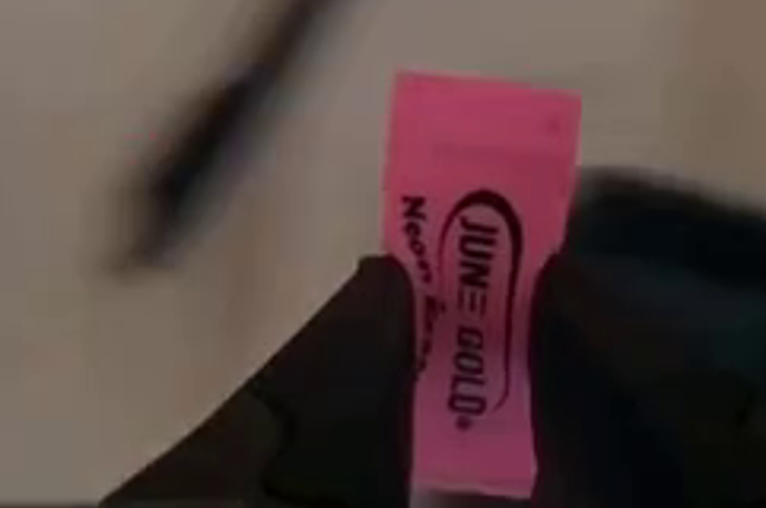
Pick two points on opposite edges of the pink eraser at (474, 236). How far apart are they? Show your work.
Physical size ~ 4.1 cm
Endpoints: (451, 493), (488, 82)
Size in pixels = sqrt((488 - 451)**2 + (493 - 82)**2) = 413 px
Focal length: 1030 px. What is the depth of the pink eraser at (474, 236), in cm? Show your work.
Depth = focal length * physical size / size in pixels = 1030 * 4.1 / 413 = 10.2 cm
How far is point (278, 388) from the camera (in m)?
0.075
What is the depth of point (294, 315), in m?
0.234
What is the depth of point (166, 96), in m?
0.224
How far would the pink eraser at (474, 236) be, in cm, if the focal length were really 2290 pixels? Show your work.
Depth = focal length * physical size / size in pixels = 2290 * 4.1 / 413 = 22.7 cm
